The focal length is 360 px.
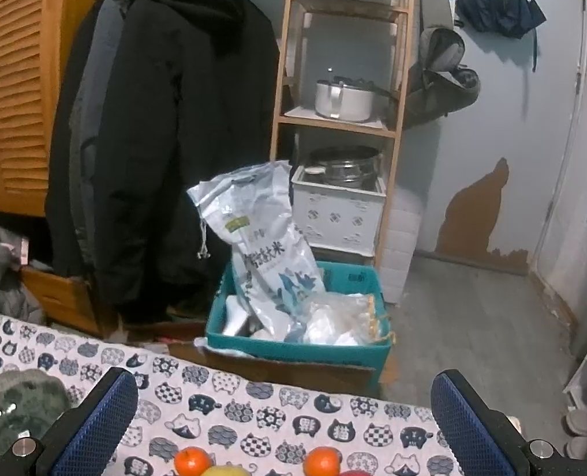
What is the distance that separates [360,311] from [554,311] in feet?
4.500

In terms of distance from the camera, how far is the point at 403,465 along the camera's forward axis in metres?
0.397

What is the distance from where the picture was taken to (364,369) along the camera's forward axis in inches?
25.39

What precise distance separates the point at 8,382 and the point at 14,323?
144 millimetres

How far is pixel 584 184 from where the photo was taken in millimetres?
1260

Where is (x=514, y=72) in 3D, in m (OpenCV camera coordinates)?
(0.999, -0.779, 1.270)

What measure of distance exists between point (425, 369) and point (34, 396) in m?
1.081

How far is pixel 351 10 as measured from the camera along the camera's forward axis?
820mm

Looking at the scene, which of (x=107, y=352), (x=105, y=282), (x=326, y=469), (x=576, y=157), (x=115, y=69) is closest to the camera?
(x=326, y=469)

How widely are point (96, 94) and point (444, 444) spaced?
0.888m

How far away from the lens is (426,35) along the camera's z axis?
0.720 metres

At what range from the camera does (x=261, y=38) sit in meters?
0.878

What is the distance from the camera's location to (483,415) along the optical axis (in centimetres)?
7.7

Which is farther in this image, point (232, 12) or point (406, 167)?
point (406, 167)

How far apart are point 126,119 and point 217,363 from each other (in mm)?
514

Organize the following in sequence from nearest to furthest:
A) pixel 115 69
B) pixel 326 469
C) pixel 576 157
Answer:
pixel 326 469 → pixel 115 69 → pixel 576 157

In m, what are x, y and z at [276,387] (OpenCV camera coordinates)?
(-0.024, 0.218, 0.489)

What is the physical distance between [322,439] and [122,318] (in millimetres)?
823

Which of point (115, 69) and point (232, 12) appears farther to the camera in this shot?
point (232, 12)

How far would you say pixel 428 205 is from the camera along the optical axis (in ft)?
5.318

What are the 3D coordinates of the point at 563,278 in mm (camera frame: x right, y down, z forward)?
(1348, 161, 1400)

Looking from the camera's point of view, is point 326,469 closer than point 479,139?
Yes

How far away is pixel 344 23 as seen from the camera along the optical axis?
937 millimetres
